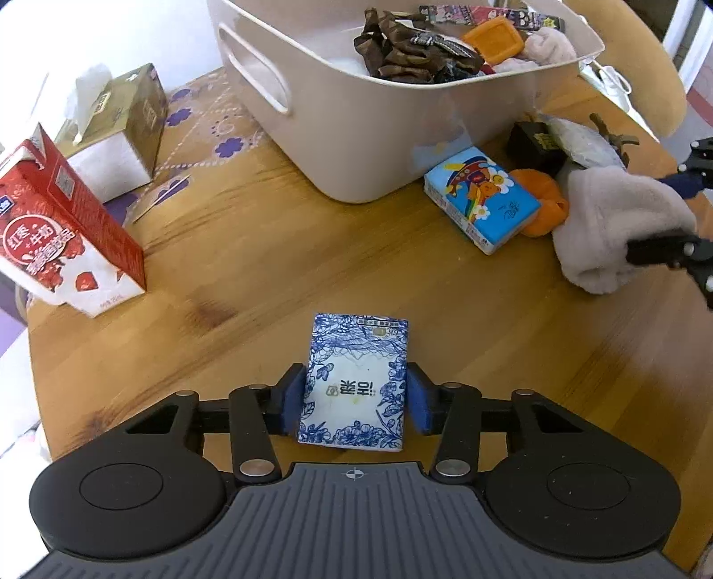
the point at (614, 265) depth estimate - 0.148 meters.
proximity winner the point at (605, 385) vs the point at (553, 517) - The point at (553, 517).
the point at (498, 263) z-depth - 0.195 meters.
the point at (164, 127) distance from viewpoint - 0.268 meters.
d(the point at (498, 263), the point at (164, 127)) - 0.326 meters.
the point at (154, 210) z-depth - 0.219 meters.
lens-to-point at (341, 22) distance - 0.240 meters.
